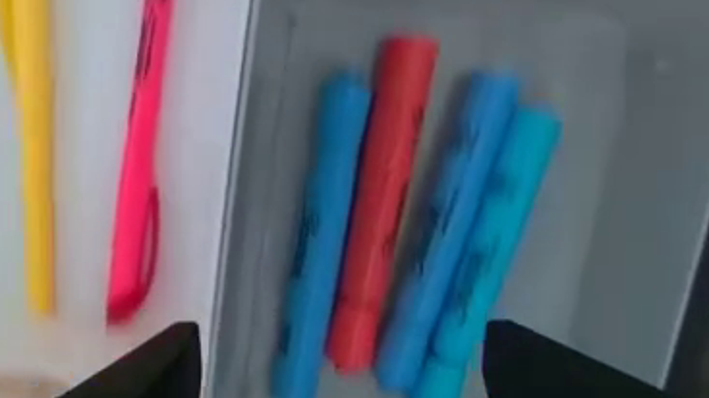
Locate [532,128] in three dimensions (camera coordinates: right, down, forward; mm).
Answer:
(59, -23, 219)

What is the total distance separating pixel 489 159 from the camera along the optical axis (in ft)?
0.72

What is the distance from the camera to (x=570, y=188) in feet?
0.79

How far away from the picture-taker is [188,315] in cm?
23.0

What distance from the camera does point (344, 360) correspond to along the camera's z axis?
226 millimetres

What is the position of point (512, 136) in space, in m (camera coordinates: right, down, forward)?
(0.053, -0.021, 0.221)

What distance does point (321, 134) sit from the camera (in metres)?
0.22

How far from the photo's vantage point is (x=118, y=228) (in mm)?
218

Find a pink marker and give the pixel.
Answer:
(141,122)

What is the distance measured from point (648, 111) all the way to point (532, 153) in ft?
0.13

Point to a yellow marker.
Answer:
[26, 105]

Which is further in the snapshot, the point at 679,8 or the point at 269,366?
the point at 269,366

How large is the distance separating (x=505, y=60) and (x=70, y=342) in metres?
0.19

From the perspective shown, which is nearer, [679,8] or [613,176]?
[679,8]

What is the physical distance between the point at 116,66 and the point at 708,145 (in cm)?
18.9

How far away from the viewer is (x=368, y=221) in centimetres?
22.0

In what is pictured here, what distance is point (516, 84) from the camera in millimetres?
218
